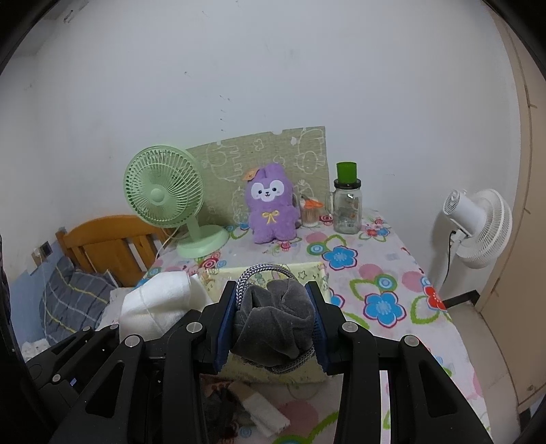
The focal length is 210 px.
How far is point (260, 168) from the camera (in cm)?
60.2
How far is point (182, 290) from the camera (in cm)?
12.0
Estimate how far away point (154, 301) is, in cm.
10.8
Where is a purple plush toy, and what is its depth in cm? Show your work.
Pixel: (273, 216)
Opposite edges: (248, 206), (291, 200)
Size in the image = √((291 − 248)² + (206 − 200)²) = 43 px
Actual size ≈ 12.1 cm
Depth = focal length × actual size / size in the image = 210 × 12.1 / 43 = 59.1 cm
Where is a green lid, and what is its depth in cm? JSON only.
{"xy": [345, 168], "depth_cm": 47.0}
